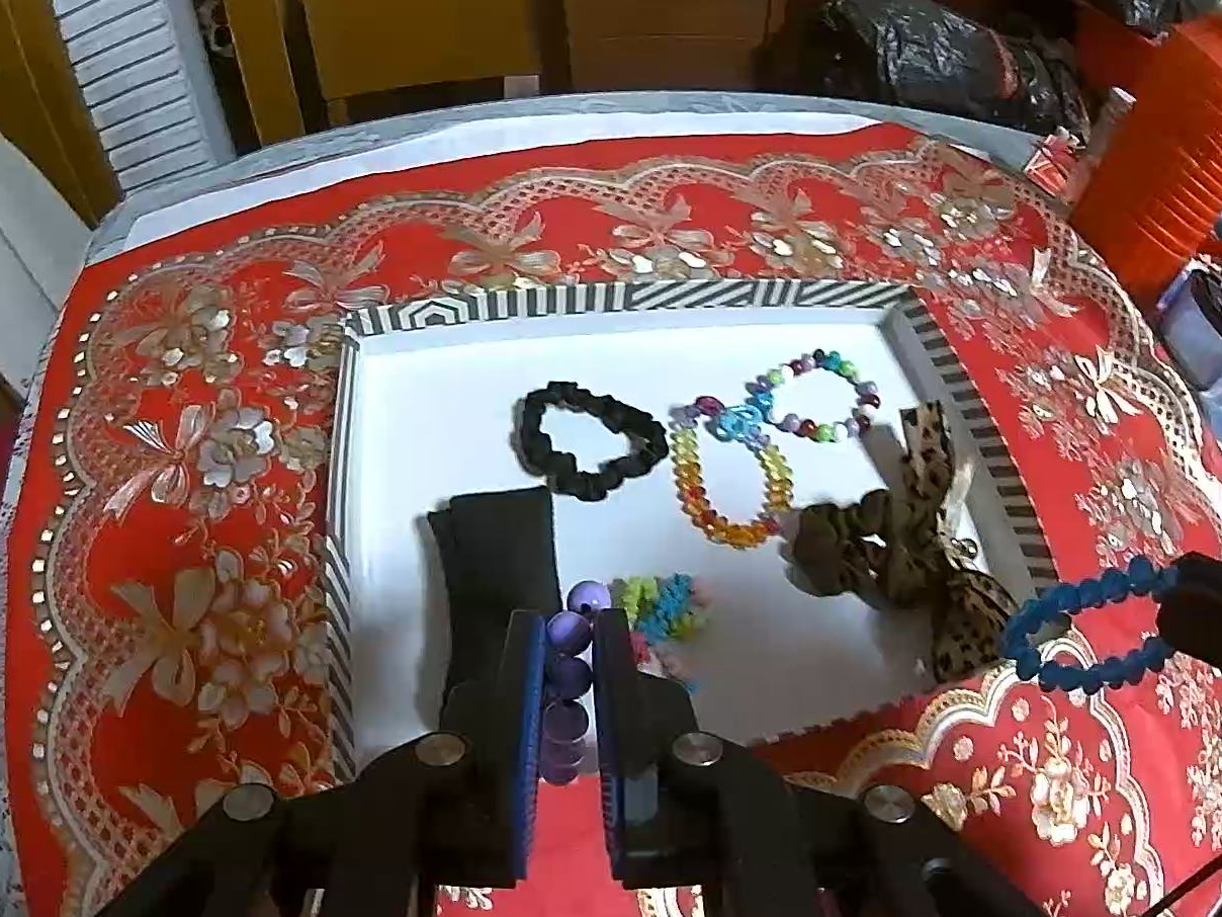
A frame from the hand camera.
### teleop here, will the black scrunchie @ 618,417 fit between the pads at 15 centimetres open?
Yes.

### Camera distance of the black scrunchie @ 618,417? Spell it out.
Thirty centimetres.

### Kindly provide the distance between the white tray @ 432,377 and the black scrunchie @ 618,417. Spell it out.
Ten centimetres.

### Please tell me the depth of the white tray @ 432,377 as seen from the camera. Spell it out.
Thirty-two centimetres.

